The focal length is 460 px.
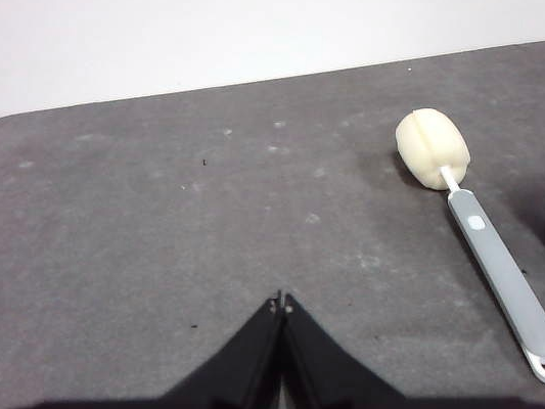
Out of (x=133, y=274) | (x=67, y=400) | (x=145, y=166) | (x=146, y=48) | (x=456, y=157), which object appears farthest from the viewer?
(x=146, y=48)

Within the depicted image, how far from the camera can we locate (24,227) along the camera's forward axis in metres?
0.425

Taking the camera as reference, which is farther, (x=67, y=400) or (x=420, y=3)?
(x=420, y=3)

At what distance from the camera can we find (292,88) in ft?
2.230

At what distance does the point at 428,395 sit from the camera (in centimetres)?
23.3

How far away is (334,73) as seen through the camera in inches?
28.35

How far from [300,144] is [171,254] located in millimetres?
212

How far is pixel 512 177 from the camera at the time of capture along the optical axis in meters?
0.403

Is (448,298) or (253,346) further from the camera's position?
(448,298)

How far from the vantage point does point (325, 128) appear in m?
0.544

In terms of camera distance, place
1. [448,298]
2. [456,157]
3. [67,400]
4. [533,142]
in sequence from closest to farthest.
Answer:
1. [67,400]
2. [448,298]
3. [456,157]
4. [533,142]

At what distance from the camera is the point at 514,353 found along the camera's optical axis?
0.817 ft

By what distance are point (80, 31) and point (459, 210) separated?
57.4 cm

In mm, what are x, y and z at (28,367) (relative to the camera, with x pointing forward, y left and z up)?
(281, 147, -98)

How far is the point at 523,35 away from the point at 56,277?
74.0cm

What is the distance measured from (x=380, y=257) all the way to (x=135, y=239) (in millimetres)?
200

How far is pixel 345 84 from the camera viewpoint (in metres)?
0.666

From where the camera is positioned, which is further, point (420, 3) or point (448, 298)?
point (420, 3)

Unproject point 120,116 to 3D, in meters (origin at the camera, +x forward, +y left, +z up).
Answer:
(0.663, 0.214, 0.125)

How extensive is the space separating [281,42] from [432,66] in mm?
225

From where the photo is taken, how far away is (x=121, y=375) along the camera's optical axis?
26.8cm

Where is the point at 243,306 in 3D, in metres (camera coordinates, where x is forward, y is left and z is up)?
(0.305, 0.019, -0.067)

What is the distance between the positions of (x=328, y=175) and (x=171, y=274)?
18.3 centimetres
